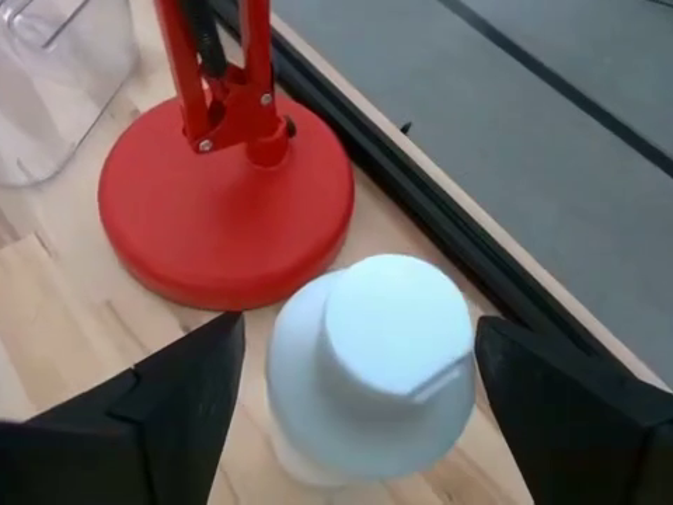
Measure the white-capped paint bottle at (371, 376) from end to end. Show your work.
Actual span ≈ 5.3 cm
Edges: (359, 263), (383, 477)
Span in the image = √((383 - 359)² + (477 - 263)²) = 215 px
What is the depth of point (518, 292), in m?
0.253
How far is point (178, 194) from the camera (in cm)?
25.0
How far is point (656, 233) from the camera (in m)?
1.375
